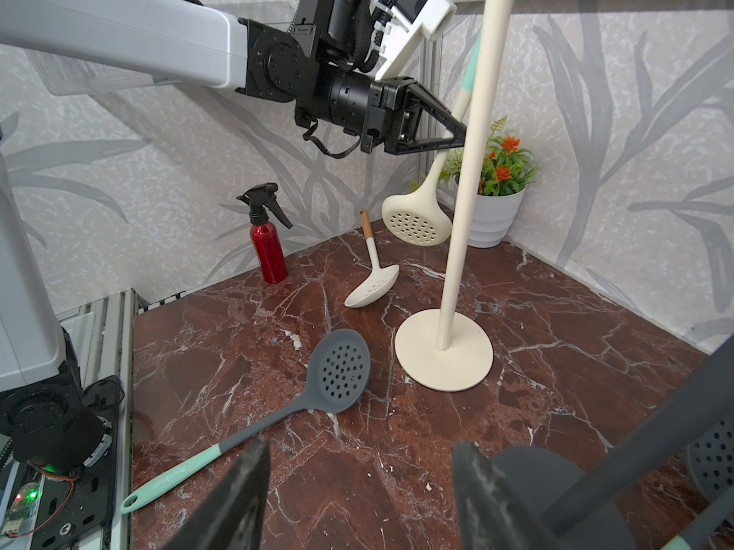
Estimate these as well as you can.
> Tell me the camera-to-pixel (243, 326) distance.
52.2cm
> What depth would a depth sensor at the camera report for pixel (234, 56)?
27.7cm
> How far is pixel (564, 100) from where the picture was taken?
51.1cm
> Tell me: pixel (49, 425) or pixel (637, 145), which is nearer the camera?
pixel (49, 425)
